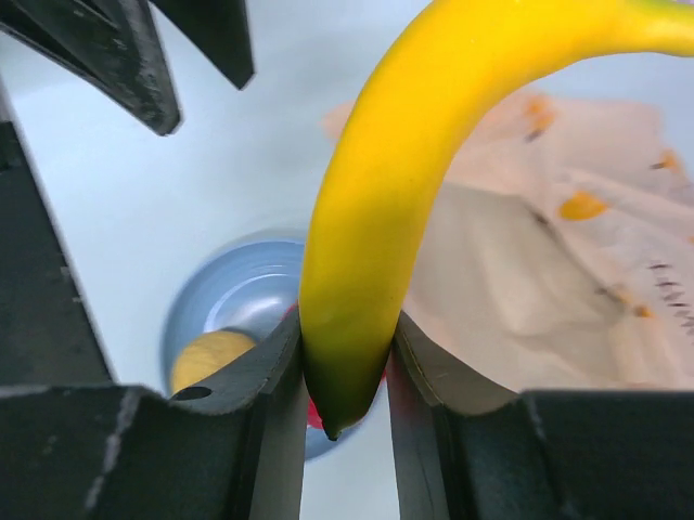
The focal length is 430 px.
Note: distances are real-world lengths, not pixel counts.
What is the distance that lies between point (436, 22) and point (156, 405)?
3.61 inches

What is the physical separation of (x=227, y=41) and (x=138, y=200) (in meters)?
0.242

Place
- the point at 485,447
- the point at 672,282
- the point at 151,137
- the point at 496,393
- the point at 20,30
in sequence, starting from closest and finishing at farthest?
the point at 485,447, the point at 496,393, the point at 20,30, the point at 672,282, the point at 151,137

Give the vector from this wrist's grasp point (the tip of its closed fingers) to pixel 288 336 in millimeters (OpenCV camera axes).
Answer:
(-13, 4, -40)

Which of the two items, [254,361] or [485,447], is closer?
[485,447]

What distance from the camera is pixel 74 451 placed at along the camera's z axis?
0.032 metres

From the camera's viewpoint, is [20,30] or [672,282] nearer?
[20,30]

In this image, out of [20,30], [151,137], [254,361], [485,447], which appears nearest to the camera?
[485,447]

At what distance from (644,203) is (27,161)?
20.56 inches

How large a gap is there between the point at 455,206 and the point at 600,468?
0.409 meters

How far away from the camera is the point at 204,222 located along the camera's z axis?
0.398m

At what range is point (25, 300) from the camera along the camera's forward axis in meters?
0.371

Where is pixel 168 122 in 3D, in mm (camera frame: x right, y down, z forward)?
(-63, -48, 153)

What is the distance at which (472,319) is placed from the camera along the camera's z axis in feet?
1.361

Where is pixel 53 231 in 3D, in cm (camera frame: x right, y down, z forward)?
(-26.2, -2.2, 38.1)

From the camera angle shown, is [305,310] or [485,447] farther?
[305,310]

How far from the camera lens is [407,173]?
9.7 cm

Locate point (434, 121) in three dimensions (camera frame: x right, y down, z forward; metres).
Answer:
(0.020, -0.030, 0.094)

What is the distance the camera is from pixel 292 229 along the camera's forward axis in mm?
405

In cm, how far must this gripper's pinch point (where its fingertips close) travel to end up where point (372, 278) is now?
4.7

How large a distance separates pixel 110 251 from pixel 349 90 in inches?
10.82

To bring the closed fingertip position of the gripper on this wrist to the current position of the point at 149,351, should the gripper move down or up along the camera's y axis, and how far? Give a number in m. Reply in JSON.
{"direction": "down", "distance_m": 0.069}

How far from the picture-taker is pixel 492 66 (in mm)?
93

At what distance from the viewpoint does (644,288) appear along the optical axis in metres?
0.271

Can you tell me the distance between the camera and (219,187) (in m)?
0.403

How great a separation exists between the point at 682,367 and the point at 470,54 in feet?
0.785

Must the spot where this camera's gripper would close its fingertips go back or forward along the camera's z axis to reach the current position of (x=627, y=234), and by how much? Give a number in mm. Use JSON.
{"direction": "forward", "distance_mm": 126}
